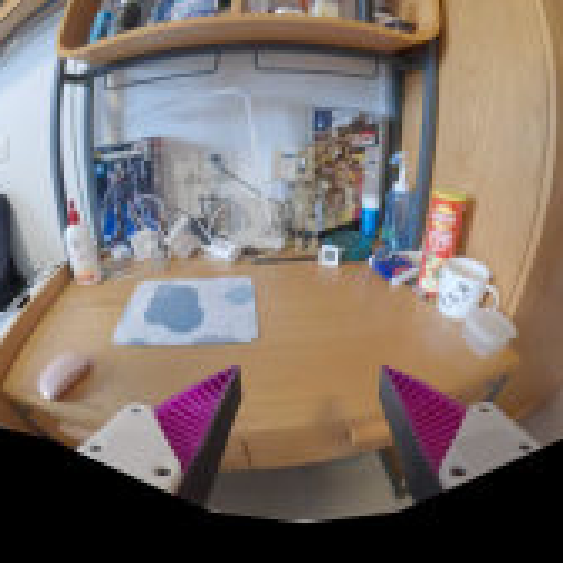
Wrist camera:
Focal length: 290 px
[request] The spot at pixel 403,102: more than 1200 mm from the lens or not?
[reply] no
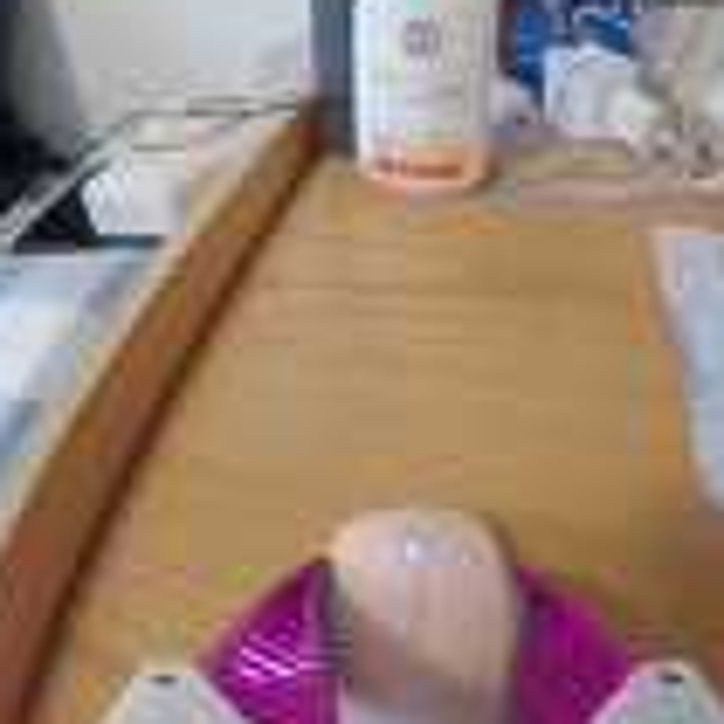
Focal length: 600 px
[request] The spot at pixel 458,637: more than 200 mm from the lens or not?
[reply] no
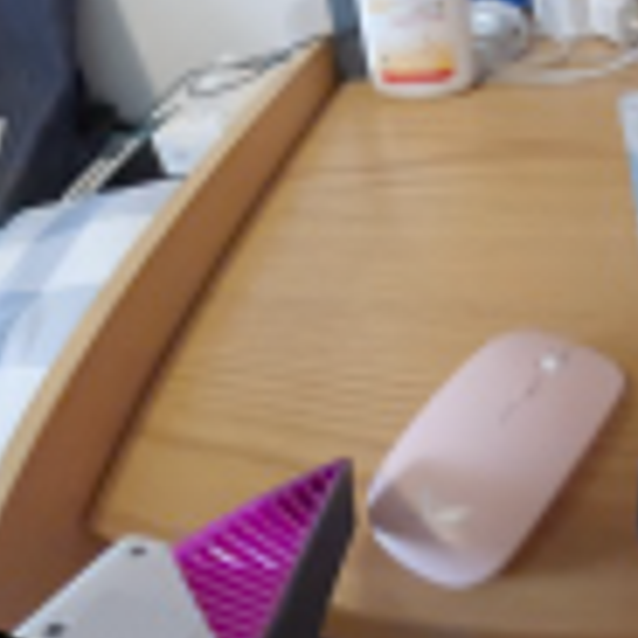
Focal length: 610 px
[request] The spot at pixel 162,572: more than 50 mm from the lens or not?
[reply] yes
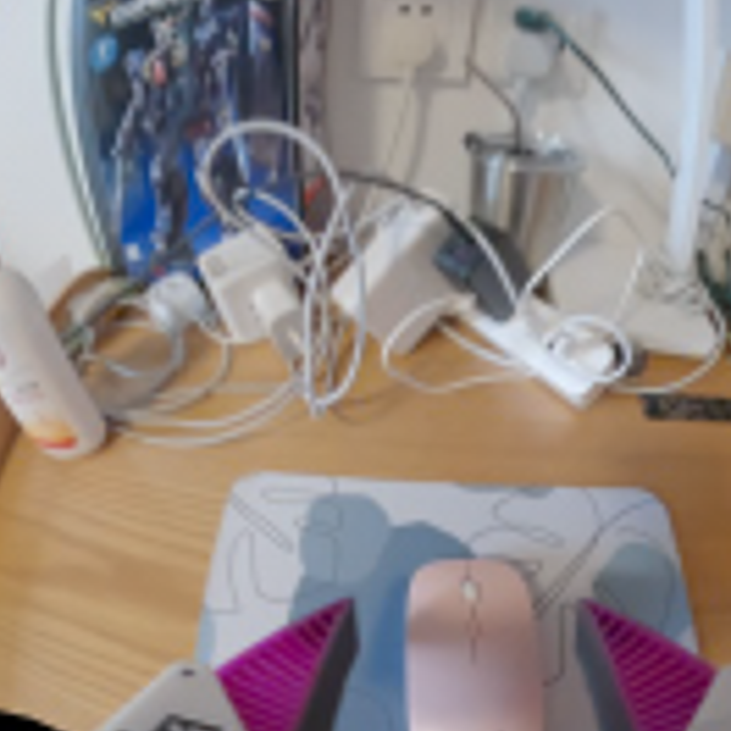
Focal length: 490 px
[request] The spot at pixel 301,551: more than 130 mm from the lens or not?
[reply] yes
